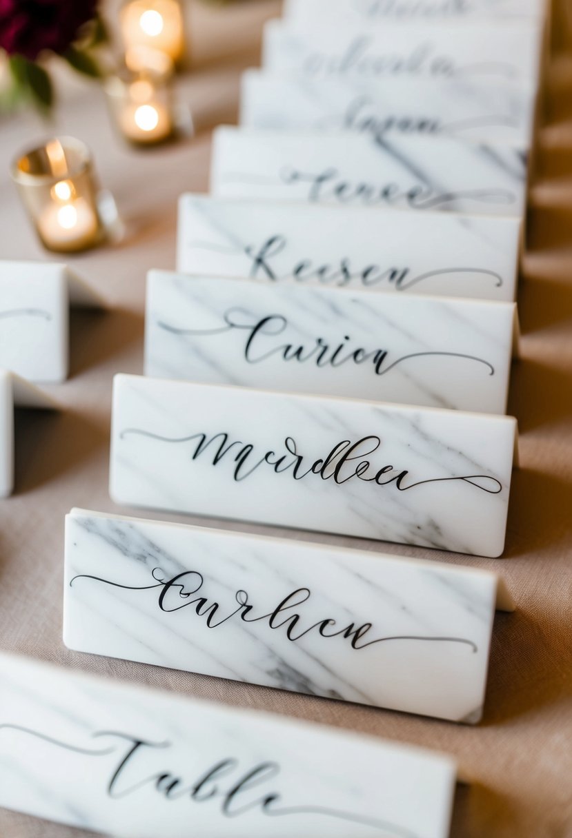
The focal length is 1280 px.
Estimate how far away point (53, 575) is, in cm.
53.5
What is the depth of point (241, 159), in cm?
65.0
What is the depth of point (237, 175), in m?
0.651
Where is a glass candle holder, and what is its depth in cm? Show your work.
Location: (61, 194)
Endpoints: (45, 143), (78, 251)
Size in the image = √((78 − 45)² + (251 − 143)²) = 113 px
True size ≈ 5.8 cm
Depth = focal length × true size ÷ size in the image = 1280 × 5.8 ÷ 113 = 65.7 cm
